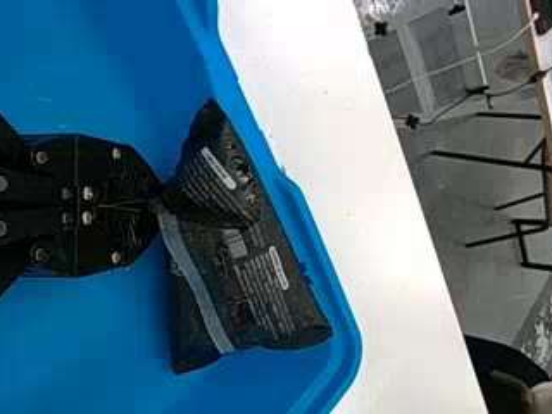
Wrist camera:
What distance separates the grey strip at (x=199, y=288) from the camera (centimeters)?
18.4

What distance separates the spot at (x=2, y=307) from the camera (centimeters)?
17.5

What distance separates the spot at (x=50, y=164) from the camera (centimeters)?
13.1

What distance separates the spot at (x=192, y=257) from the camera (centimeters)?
17.9

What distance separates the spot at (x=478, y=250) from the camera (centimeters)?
197.8

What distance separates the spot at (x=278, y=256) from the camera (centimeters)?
16.9

